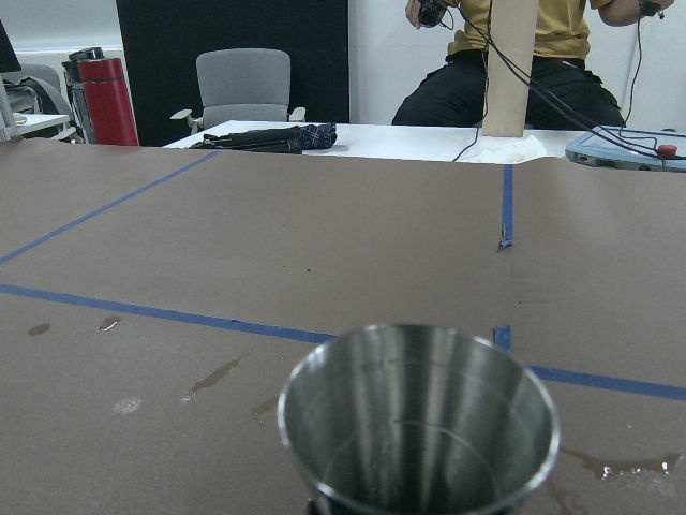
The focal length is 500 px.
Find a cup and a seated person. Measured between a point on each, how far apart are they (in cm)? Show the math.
Cup: at (418, 418), depth: about 14.9 cm
Seated person: at (555, 88), depth: about 135.8 cm
Offset across the image: about 75.8 cm
Depth offset = 135.8 - 14.9 = 120.9 cm
Distance = sqrt(offset across the image^2 + depth offset^2) = sqrt(75.8^2 + 120.9^2) = 142.7 cm
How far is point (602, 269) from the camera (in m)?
0.372
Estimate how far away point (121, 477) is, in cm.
21.8
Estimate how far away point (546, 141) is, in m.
1.118
